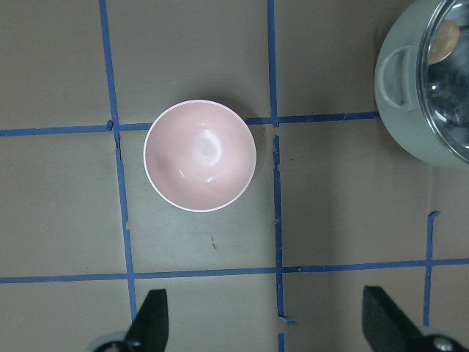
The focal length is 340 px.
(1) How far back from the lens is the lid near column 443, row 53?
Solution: About 435 mm from the camera.
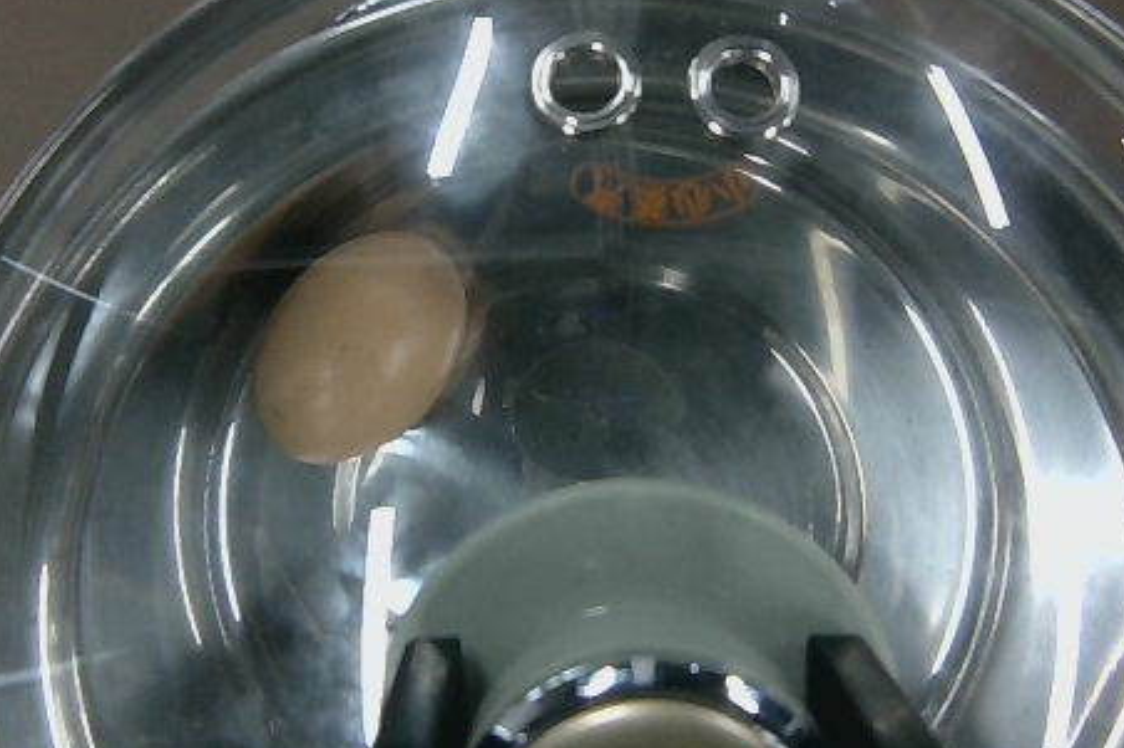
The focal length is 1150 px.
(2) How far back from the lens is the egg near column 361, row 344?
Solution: About 248 mm from the camera.
